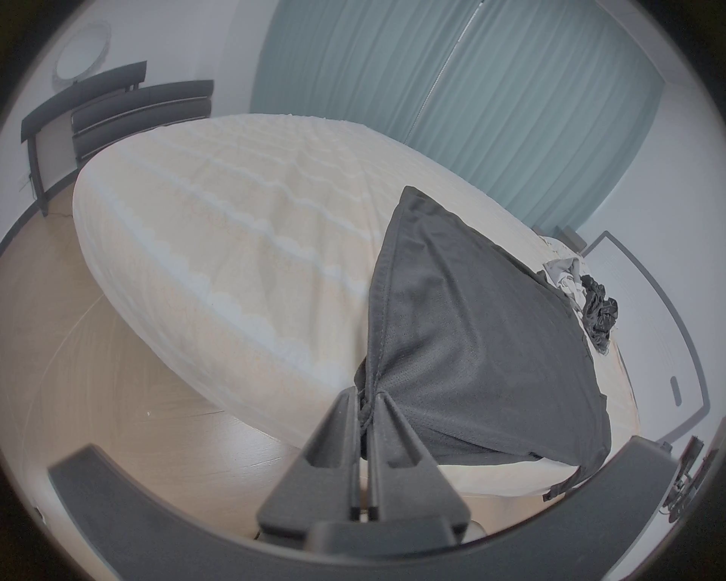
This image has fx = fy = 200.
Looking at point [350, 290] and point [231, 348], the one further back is point [350, 290].
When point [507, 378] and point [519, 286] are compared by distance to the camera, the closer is point [507, 378].
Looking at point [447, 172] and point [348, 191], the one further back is point [447, 172].
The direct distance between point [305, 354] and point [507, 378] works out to 183 mm.
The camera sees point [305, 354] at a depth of 120 mm.
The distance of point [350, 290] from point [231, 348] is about 98 mm.
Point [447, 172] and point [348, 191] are 956 mm apart.
